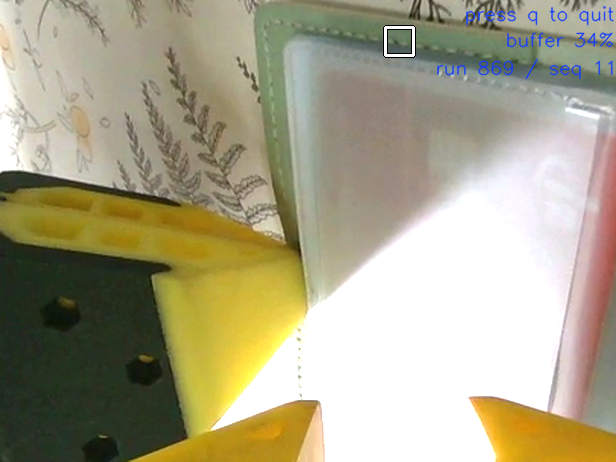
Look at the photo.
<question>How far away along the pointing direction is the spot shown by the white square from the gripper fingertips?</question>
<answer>Only counting the approach direction, the spot shown by the white square is forward of the fingertip plane by 3.4 cm.</answer>
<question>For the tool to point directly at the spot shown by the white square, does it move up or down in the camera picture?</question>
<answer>In image space, the end effector points at the spot shown by the white square after moving up.</answer>
